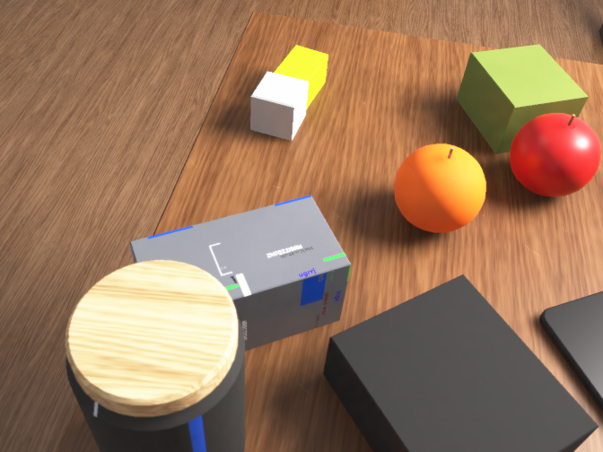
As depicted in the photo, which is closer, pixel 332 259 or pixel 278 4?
pixel 332 259

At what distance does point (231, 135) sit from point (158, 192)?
850mm

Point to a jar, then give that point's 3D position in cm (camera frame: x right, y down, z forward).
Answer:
(159, 360), at (-6.2, 5.9, 27.6)

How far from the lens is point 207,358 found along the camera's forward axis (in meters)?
0.28

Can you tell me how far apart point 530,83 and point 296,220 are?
0.946 feet

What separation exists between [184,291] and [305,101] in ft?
1.11

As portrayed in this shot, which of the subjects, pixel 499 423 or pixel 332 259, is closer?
pixel 499 423

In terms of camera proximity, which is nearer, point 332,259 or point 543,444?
point 543,444

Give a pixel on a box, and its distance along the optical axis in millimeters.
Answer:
[265, 266], 407 millimeters

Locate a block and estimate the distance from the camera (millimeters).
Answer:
[278,105], 566 millimeters

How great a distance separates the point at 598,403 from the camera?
43.1 centimetres

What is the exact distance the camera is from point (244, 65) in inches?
26.32

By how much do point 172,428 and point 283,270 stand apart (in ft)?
0.49

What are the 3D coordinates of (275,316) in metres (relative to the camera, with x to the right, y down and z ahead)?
(-0.018, 0.061, 0.424)

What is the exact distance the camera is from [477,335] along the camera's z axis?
0.41 meters

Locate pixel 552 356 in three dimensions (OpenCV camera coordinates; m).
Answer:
(0.181, 0.094, 0.457)

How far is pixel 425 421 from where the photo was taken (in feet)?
1.20

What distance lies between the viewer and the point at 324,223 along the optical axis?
0.43m

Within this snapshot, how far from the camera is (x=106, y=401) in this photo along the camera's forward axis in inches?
10.53

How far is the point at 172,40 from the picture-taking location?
1797mm
